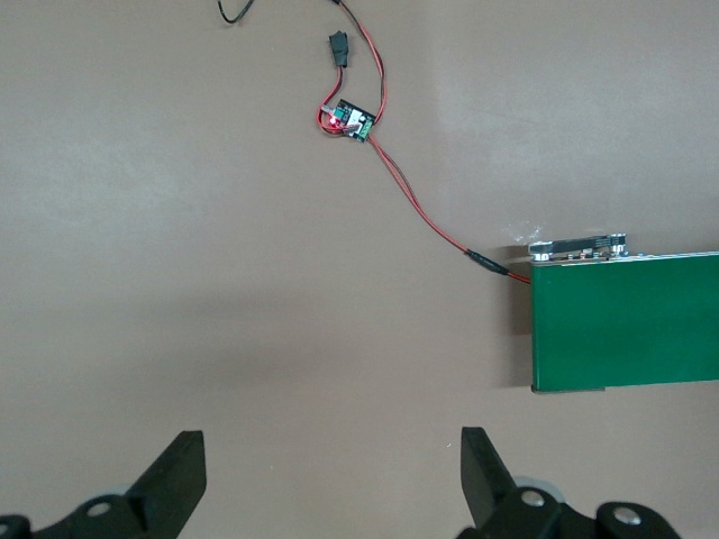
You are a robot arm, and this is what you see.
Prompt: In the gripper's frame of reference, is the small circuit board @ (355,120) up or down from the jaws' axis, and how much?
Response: Up: 8.5 inches.

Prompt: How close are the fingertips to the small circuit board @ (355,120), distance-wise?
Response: 17.4 inches.

